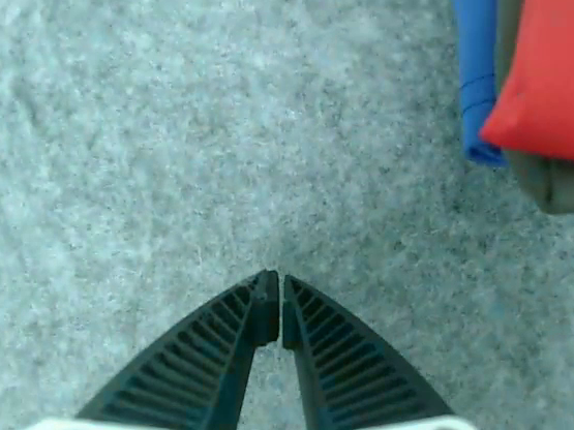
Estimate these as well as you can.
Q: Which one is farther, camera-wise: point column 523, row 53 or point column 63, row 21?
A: That's point column 63, row 21.
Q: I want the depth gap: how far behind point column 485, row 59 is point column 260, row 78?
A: It's 3.5 cm deeper.
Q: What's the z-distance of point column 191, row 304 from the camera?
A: 14.0 cm, roughly.
